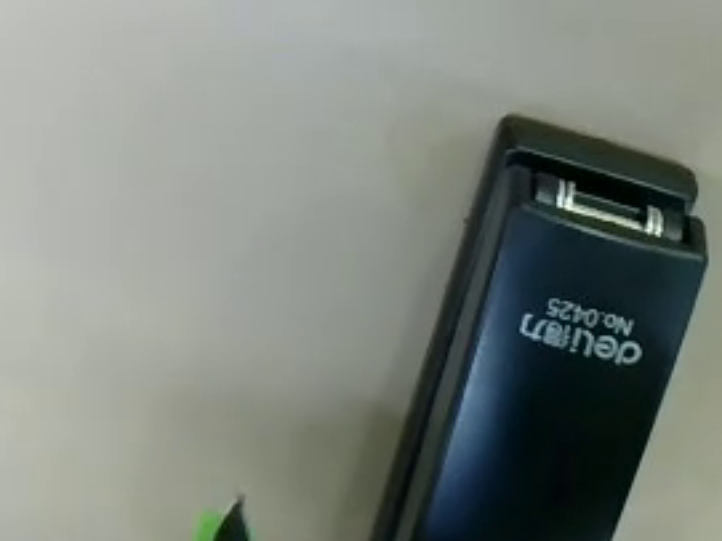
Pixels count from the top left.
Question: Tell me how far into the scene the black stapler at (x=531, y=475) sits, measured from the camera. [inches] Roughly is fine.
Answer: 5

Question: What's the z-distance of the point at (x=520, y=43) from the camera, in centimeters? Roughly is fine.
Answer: 14

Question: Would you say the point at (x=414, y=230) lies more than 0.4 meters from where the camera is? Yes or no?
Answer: no

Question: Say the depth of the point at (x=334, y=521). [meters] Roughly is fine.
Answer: 0.19

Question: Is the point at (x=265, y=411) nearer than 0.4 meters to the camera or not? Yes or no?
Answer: yes

